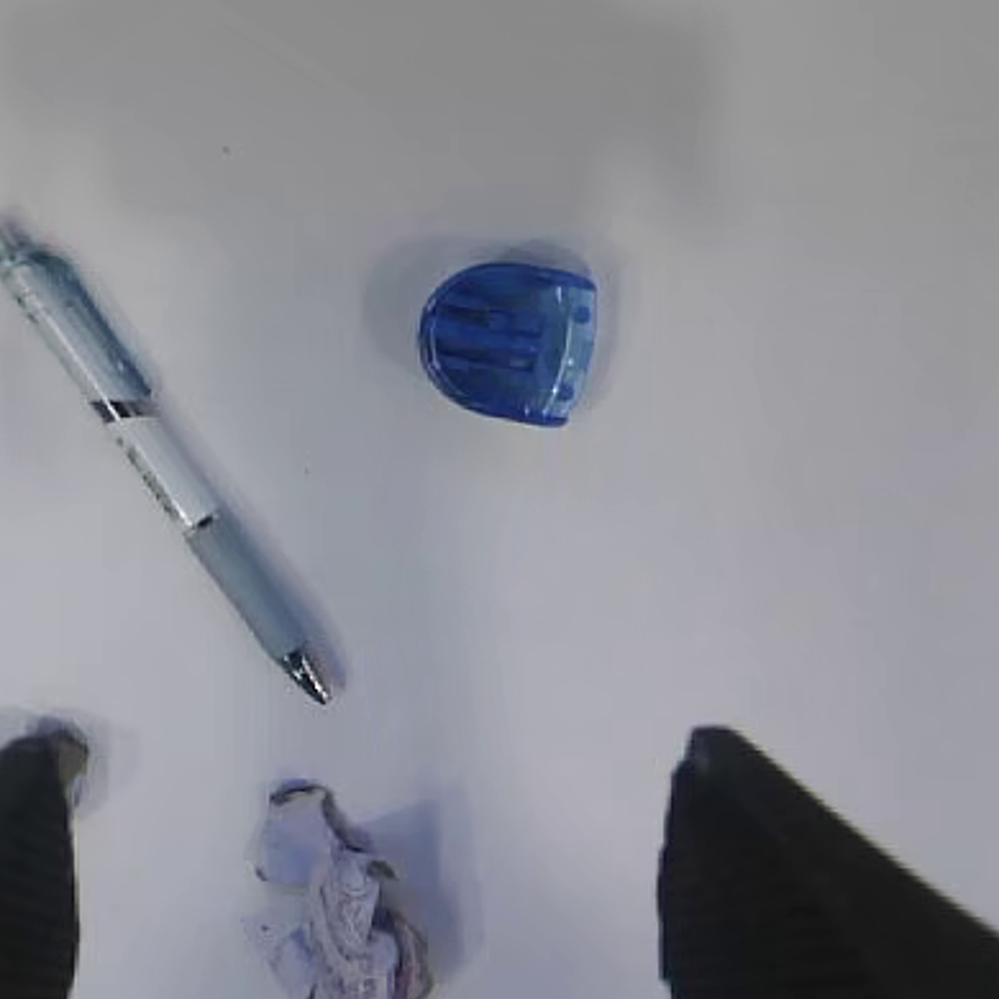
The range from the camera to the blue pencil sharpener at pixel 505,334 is 29.5 centimetres.
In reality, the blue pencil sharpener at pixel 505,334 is 4.1 centimetres wide.
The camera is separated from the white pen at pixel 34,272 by 31.4 centimetres.
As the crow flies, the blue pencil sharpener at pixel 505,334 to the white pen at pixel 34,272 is 11.8 centimetres.
